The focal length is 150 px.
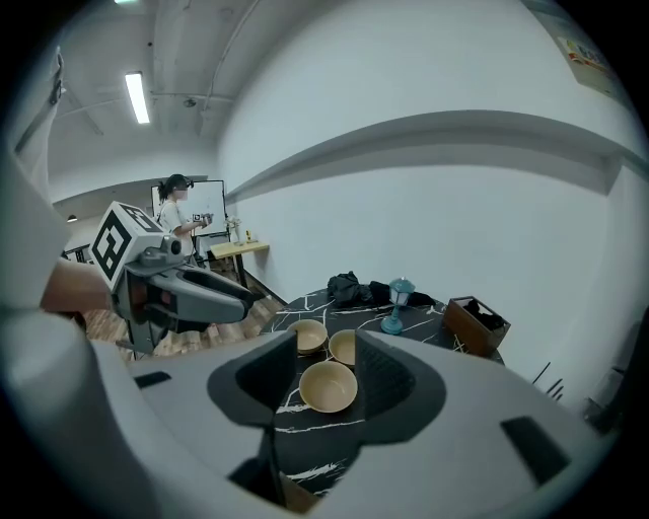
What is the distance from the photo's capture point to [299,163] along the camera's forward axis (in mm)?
1081

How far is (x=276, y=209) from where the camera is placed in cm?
145.6

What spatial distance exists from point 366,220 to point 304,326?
0.633 metres

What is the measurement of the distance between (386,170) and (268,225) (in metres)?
1.358

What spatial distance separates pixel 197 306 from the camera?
0.116 m

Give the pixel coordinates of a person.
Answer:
(175, 211)

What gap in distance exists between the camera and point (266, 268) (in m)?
1.922

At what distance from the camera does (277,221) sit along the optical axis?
1.487 metres

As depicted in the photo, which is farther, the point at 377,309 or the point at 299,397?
the point at 377,309

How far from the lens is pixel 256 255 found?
6.878 feet

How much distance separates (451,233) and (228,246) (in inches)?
80.33

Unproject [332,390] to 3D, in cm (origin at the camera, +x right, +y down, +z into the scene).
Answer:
(1.8, 29.5, 27.4)

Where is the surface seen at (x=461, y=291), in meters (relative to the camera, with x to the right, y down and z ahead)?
(0.614, 0.153, 0.536)

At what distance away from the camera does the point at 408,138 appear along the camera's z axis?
0.553 metres

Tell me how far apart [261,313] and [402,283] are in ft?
5.453

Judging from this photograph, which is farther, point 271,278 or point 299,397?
point 271,278

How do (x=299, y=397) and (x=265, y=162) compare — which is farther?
(x=265, y=162)

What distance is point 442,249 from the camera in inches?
22.61
